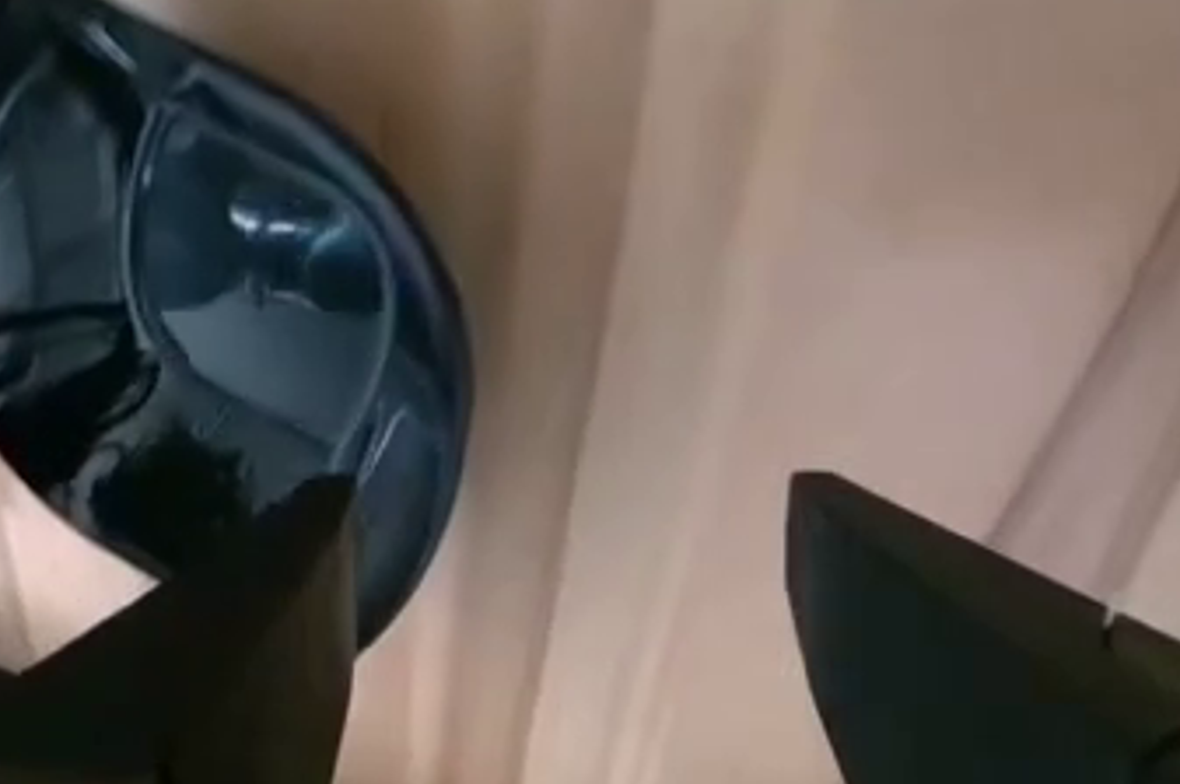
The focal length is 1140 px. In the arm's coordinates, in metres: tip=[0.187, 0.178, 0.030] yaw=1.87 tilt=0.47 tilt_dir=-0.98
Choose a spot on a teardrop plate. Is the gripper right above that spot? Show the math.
Teardrop plate: at (190, 271)
Where the gripper would land: (724, 324)
Error right in the picture ≈ -0.065 m
Error up in the picture ≈ 0.005 m
Picture right, in the arm's axes = (cos(yaw), sin(yaw)) = (cos(1.87), sin(1.87)) = (-0.295, 0.956)
Picture up, in the arm's axes = (-sin(yaw), cos(yaw)) = (-0.956, -0.295)
Move = error right * picture right + error up * picture up = -0.065 * (-0.295, 0.956) + 0.005 * (-0.956, -0.295) = (0.014, -0.064) m
New position = tip + move = (0.187, 0.178) + (0.014, -0.064) = (0.201, 0.114) m
Distance to move = sqrt(0.014^2 + (-0.064)^2) = 0.066 m
Lined up (within 0.02 m)? 0.066 >= 0.02, so no
